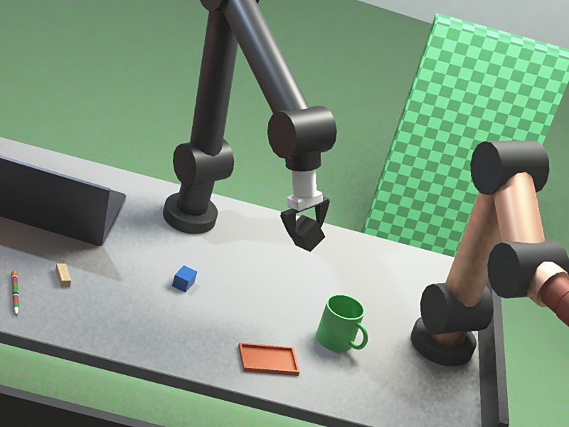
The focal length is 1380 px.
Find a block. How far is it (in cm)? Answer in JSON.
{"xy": [184, 278], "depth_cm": 290.1}
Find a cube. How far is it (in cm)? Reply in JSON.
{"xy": [307, 233], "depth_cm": 277.0}
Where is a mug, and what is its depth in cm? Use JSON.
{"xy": [341, 324], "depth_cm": 283.6}
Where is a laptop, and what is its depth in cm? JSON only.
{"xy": [57, 201], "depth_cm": 288.4}
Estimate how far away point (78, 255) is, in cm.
292.8
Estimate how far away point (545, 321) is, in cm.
443.6
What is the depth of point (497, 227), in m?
2.769
